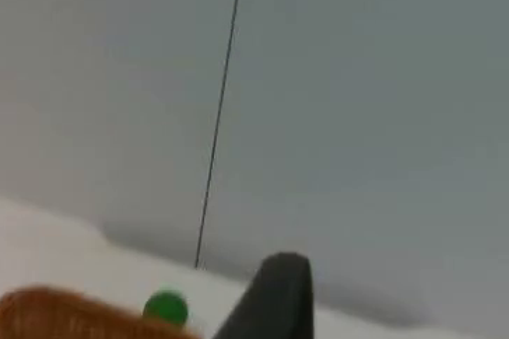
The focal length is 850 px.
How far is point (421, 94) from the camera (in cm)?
90.1
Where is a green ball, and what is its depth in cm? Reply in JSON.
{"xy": [167, 306], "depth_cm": 85.7}
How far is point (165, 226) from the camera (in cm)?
102.5
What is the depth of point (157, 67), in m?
0.968
